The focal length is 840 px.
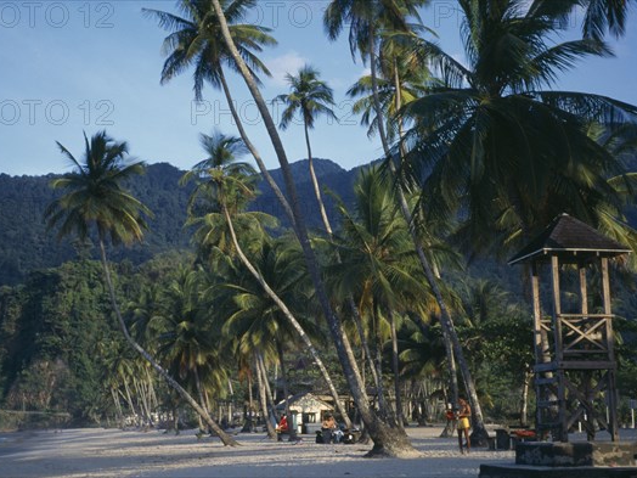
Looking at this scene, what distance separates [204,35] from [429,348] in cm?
2437

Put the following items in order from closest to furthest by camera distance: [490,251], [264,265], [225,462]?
[225,462] < [490,251] < [264,265]

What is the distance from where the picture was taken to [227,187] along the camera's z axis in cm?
3437

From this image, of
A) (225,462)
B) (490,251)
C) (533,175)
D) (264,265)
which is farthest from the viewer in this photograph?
(264,265)

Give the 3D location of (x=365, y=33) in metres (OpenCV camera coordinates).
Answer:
(1.44, -6.31, 25.69)

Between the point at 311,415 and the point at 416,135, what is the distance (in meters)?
39.8

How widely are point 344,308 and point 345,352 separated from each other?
10.7 metres

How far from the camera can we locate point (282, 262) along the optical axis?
3664 centimetres

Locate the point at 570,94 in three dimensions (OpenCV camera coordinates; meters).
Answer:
(5.21, -2.99, 17.32)

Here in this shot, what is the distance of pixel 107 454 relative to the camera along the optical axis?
3753 cm

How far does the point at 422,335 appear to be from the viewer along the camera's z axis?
44183mm

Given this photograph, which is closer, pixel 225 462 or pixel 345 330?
pixel 225 462

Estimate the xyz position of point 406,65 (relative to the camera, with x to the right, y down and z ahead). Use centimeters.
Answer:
(273, -538, 2587)

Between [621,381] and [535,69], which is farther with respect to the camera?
[621,381]

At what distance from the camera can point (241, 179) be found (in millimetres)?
35625

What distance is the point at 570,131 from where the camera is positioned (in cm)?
1666

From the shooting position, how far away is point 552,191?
734 inches

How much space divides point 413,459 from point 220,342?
81.2 feet

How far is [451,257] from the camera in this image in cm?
2925

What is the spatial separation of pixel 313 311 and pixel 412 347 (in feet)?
40.8

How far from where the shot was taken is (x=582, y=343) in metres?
16.1

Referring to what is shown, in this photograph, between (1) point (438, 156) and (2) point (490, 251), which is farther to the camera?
(2) point (490, 251)

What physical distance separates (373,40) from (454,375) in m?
11.1
